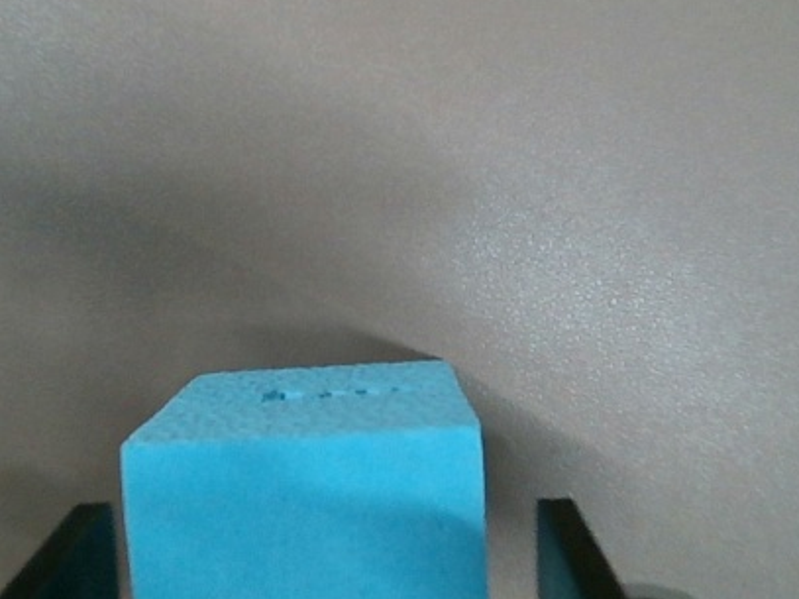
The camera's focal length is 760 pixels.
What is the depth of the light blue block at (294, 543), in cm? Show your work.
True span ≈ 5.7 cm
Endpoints: (131, 552), (484, 533)
Span in pixels = √((484 − 131)² + (552 − 533)²) = 354 px
Distance = focal length × true span / span in pixels = 760 × 5.7 / 354 = 12.2 cm
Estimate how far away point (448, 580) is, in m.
0.122
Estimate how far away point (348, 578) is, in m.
0.121
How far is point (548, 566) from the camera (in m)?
0.139
